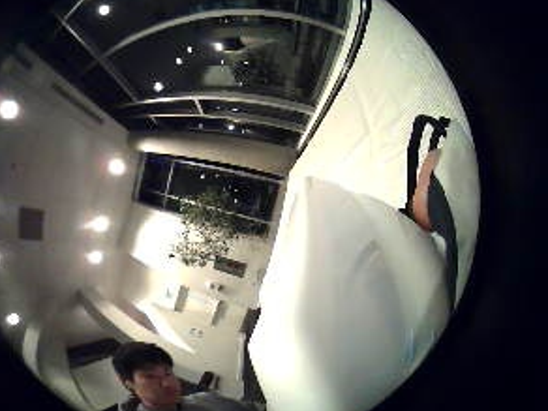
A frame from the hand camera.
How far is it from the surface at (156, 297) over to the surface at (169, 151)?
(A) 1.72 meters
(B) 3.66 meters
B
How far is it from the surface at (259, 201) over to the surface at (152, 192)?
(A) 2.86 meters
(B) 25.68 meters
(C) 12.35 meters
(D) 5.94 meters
A
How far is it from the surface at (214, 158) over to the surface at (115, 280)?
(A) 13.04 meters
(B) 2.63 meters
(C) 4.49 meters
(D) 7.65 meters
C
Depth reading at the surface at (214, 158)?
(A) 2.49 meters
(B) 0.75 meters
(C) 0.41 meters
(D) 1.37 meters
A
